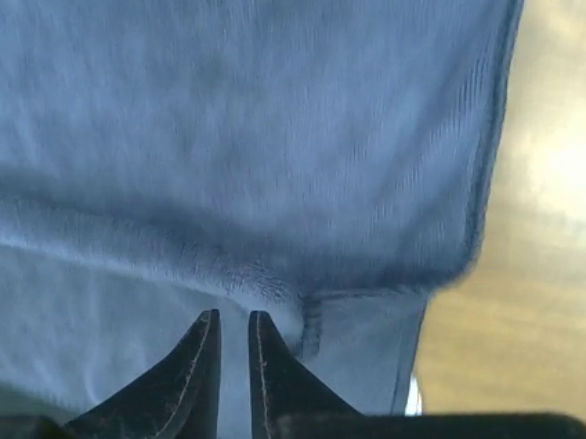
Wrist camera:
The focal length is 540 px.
measured depth of the spot at pixel 360,355 (mm) = 203
distance camera to the spot at pixel 97,262 (mm) = 198
the spot at pixel 118,160 distance from viewpoint (mm) = 193
